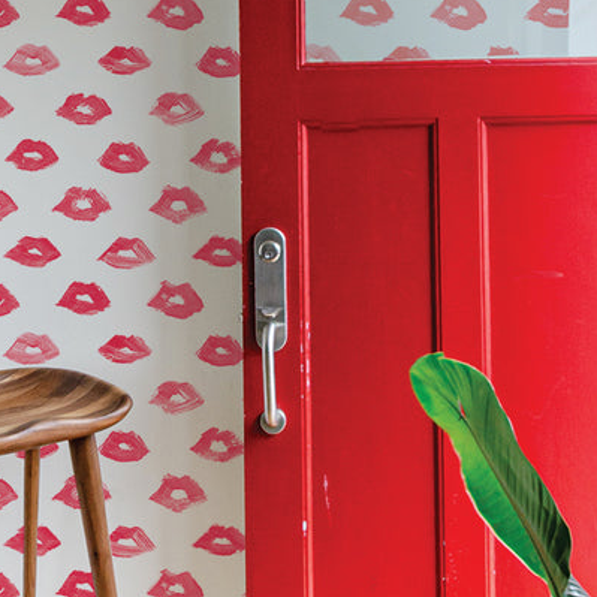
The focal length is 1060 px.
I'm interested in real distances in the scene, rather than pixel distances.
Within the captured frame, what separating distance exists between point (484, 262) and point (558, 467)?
0.46 m

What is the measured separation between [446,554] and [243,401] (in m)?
0.55

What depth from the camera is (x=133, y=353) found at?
243 centimetres

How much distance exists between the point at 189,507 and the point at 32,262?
0.67 m

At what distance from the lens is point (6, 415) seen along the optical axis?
6.83 ft

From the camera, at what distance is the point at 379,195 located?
2.28 meters

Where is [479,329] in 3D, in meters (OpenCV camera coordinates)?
(0.38, 0.07, 2.25)

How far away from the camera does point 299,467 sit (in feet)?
7.52

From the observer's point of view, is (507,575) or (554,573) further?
(507,575)

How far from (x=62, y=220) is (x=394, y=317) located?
79 cm

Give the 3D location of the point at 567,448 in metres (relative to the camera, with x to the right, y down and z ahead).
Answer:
(0.57, 0.32, 2.25)

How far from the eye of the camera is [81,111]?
94.8 inches

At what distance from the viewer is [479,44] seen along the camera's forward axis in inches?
88.5

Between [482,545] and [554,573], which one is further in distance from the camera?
[482,545]

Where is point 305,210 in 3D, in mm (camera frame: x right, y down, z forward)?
(16, -191, 2290)

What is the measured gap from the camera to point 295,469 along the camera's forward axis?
2292mm

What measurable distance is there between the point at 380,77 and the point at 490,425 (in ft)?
3.99

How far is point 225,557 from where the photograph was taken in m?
2.43

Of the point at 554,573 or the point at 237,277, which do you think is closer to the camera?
the point at 554,573

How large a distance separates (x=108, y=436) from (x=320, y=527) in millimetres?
527

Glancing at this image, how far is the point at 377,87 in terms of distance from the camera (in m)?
2.24
